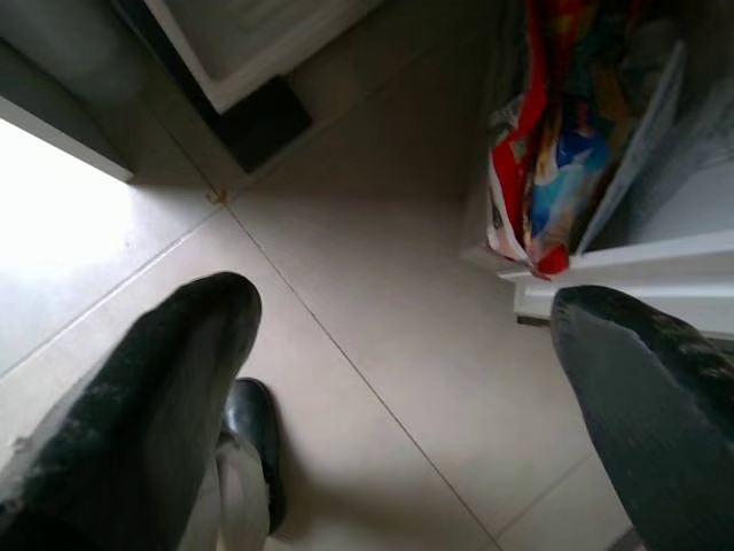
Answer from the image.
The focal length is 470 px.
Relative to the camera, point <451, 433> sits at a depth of 64 cm.
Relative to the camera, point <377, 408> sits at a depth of 64 cm.
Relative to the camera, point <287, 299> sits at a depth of 64 cm.
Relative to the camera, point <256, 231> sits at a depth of 64 cm.
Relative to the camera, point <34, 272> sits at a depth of 62 cm.
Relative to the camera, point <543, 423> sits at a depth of 65 cm.
